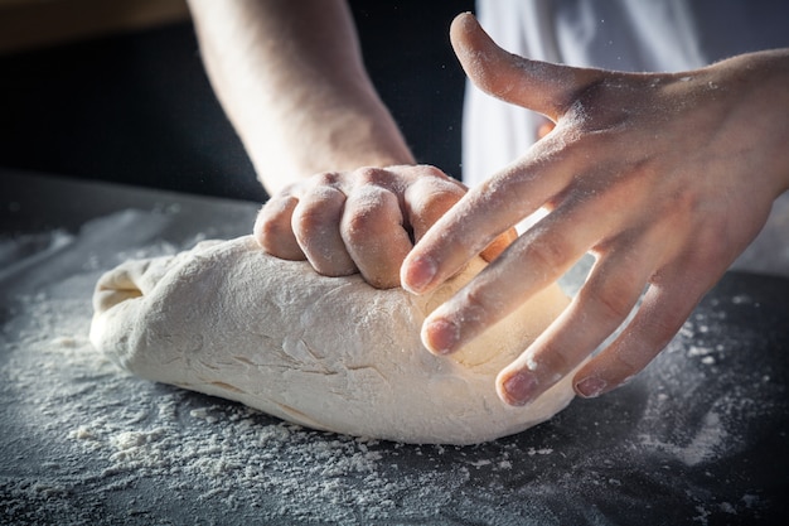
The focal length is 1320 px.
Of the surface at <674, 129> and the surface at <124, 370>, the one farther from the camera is the surface at <124, 370>.
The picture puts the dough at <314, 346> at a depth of 22 in.
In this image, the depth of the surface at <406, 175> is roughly 23 in.
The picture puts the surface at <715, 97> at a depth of 20 in.
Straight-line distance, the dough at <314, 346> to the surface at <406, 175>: 3 in.
